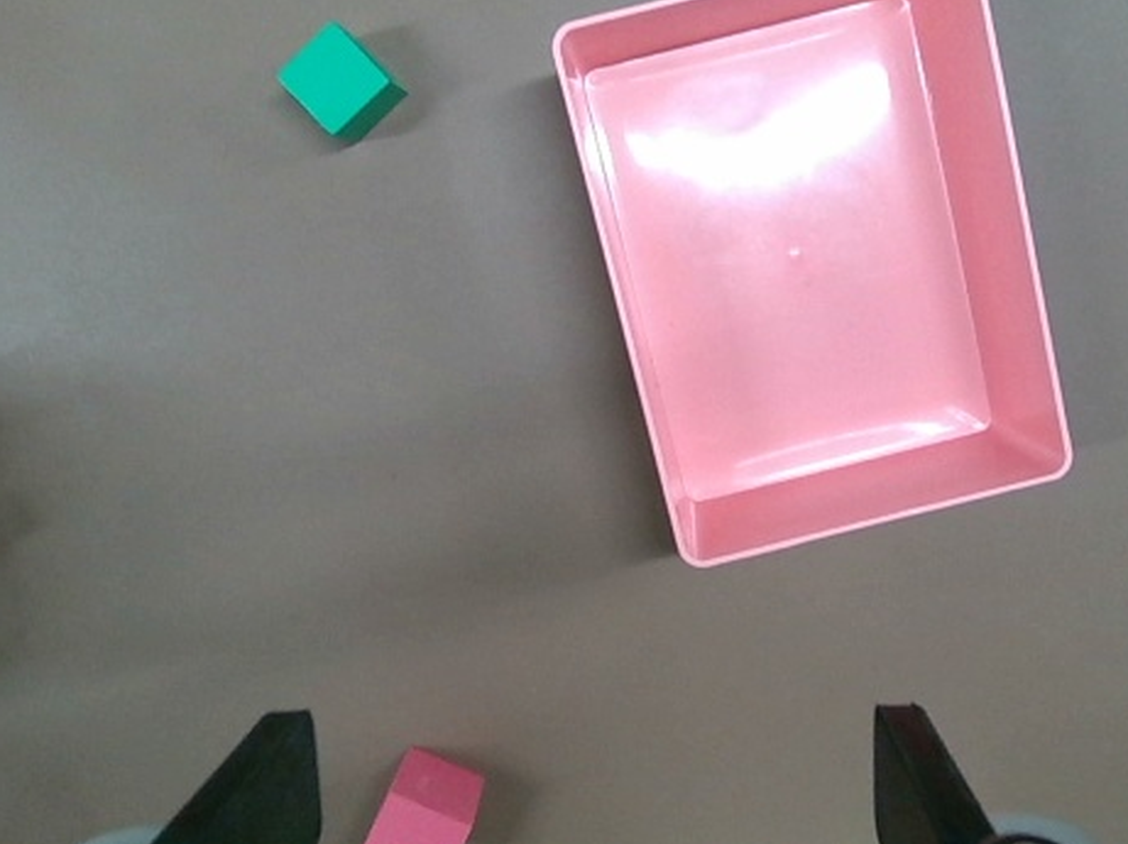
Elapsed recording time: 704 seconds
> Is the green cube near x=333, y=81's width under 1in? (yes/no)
No
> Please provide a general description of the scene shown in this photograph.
The photograph shows a grey surface viewed from above, with an empty pink rectangular tray at the upper right and a green block at the upper left. A pinkish-red block lies near the bottom edge, between two dark gripper fingers.
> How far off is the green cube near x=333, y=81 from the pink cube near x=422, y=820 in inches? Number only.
18.9
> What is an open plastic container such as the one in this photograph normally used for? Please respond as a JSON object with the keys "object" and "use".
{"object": "open plastic container", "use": "holding or storing small items"}
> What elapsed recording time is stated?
704 seconds
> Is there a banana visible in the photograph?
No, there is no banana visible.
